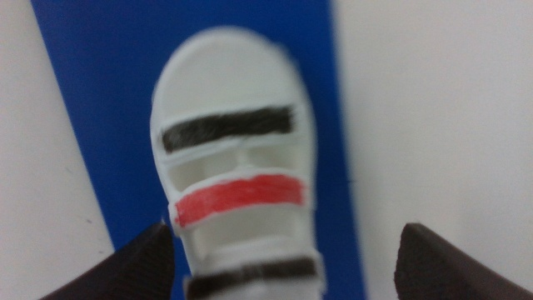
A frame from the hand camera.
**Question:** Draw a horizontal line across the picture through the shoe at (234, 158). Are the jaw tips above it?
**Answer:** No

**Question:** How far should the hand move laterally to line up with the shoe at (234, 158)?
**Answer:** Left: 15 mm

